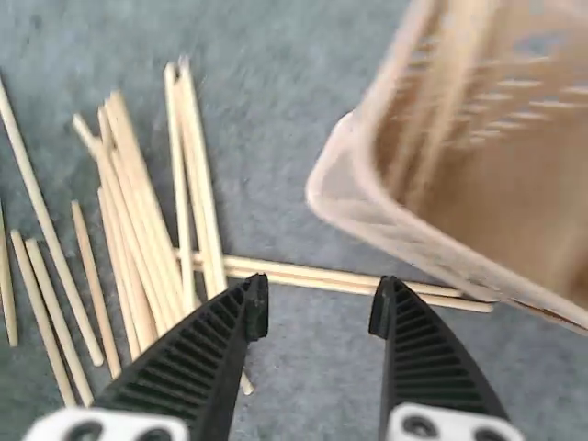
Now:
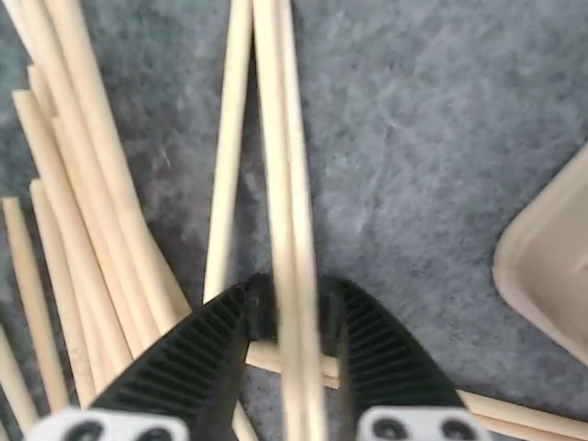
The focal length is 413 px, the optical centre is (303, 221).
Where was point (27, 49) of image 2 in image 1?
[80, 139]
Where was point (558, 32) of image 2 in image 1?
[304, 95]
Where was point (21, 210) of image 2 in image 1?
[79, 207]
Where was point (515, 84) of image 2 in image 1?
[293, 119]
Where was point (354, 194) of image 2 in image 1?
[233, 177]
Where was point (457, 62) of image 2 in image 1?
[265, 114]
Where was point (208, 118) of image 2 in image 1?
[161, 155]
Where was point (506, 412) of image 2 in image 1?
[337, 278]
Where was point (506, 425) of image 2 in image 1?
[340, 286]
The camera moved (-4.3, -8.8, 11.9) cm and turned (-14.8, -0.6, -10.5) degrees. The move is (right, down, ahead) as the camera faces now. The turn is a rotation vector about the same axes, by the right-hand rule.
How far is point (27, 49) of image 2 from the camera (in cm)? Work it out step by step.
In image 1: (80, 139)
Lens distortion: small
Without the rotation = (80, 139) rotated by (14.8, 0.6, 10.5) degrees = (93, -24)
Disparity in y = -24 - 49 = -73 px
Pixels from centre = -24 - 221 = -245 px
Depth = (focal length * move down - pixels from centre * move ahead) / disparity = (413 * (-8.8) - (-245) * 11.9) / (-73) = (-3634.4 - (-2915.5)) / (-73) = -718.9 / (-73) = 9.8 cm
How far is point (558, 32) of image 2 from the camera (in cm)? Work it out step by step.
In image 1: (304, 95)
Lens distortion: small
Without the rotation = (304, 95) rotated by (14.8, 0.6, 10.5) degrees = (345, -31)
Disparity in x = 345 - 558 = -213 px
Pixels from centre = 345 - 303 = 42 px
Depth = (focal length * move right - pixels from centre * move ahead) / disparity = (413 * (-4.3) - 42 * 11.9) / (-213) = (-1775.9 - 499.8) / (-213) = -2275.7 / (-213) = 10.7 cm
